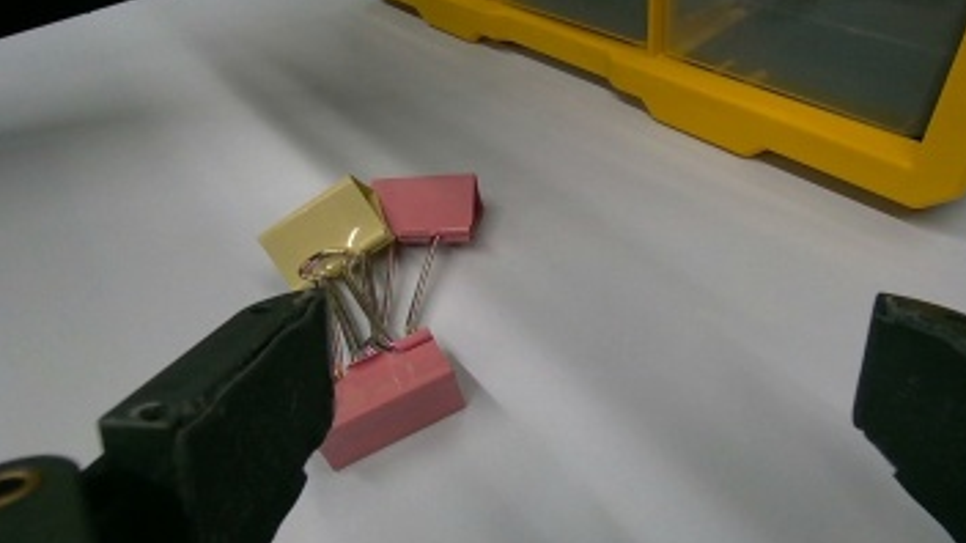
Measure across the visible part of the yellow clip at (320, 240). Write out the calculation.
Physical size ≈ 4.1 cm
Endpoints: (278, 269), (371, 207)
Size in the image = √((371 − 278)² + (269 − 207)²) = 112 px
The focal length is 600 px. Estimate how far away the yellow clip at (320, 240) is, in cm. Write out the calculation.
Distance = focal length × physical size / size in the image = 600 × 4.1 / 112 = 22.0 cm
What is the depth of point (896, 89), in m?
0.20
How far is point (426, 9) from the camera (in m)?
0.38
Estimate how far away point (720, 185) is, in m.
0.24
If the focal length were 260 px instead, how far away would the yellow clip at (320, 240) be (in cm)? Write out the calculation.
Distance = focal length × physical size / size in the image = 260 × 4.1 / 112 = 9.5 cm
